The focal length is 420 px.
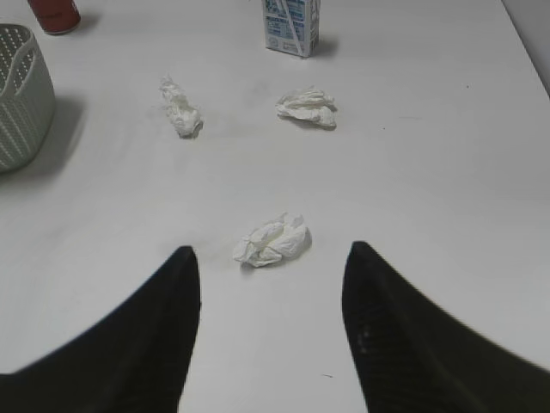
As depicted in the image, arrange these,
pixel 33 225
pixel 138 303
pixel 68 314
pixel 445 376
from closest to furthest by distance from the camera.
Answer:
pixel 445 376 < pixel 138 303 < pixel 68 314 < pixel 33 225

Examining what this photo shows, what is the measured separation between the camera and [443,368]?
0.065 metres

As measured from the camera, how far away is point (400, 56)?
54.0 centimetres

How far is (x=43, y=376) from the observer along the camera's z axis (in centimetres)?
6.3

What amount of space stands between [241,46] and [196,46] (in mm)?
63

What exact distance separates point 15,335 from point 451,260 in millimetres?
369

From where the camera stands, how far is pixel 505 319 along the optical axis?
0.332 m

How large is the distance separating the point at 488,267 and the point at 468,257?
0.054 feet

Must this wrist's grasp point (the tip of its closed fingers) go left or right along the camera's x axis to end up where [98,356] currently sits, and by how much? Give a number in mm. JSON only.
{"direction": "left", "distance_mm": 28}

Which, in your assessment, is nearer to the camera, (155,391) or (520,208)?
(155,391)

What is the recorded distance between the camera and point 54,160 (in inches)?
18.37

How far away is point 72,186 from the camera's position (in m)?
0.443

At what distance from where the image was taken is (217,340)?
0.336 metres

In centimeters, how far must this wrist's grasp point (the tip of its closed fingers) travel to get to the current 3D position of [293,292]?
24.3

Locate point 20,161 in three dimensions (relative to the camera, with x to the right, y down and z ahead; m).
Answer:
(-0.269, -0.031, 0.445)

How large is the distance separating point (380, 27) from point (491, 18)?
150 mm

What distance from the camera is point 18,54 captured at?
1.410 feet

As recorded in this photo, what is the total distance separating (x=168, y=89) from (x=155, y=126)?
0.046 meters

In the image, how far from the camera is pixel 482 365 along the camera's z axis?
0.066 metres

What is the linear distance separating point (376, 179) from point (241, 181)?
0.137 metres

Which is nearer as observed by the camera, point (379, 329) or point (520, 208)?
point (379, 329)

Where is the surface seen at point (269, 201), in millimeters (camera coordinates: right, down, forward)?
(-7, 11, 415)

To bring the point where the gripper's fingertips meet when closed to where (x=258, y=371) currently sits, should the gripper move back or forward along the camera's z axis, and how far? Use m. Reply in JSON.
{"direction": "forward", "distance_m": 0.199}

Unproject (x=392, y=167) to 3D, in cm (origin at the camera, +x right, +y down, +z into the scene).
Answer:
(11.8, -2.4, 43.1)

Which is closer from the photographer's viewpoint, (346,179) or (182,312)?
(182,312)

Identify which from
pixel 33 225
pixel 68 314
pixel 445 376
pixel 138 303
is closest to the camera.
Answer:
pixel 445 376

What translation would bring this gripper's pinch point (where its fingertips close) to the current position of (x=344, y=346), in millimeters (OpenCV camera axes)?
(53, 95, 206)
